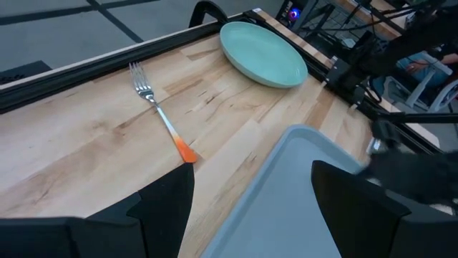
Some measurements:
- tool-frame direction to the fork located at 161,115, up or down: Down
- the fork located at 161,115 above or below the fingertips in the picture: Above
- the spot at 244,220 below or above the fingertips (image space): Below
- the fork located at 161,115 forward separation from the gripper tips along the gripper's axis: 10.8 inches
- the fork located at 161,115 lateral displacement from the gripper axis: Left 5.0 inches
